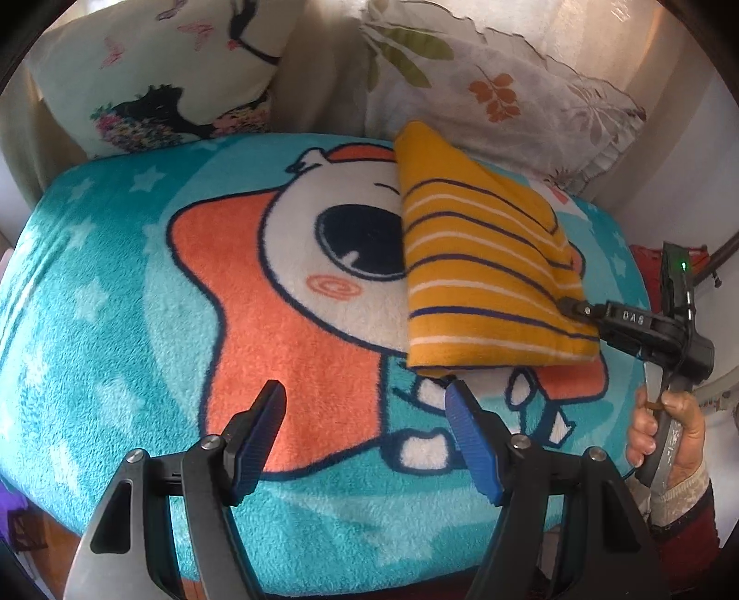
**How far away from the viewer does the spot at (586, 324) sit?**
roughly 23.2 cm

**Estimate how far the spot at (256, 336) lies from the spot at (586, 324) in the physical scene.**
roughly 31.7 cm

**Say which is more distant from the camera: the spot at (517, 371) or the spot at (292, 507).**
the spot at (517, 371)

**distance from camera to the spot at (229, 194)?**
roughly 26.8 cm

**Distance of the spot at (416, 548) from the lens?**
roughly 16.0 cm

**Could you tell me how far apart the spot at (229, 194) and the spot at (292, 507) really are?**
roughly 30.2 cm

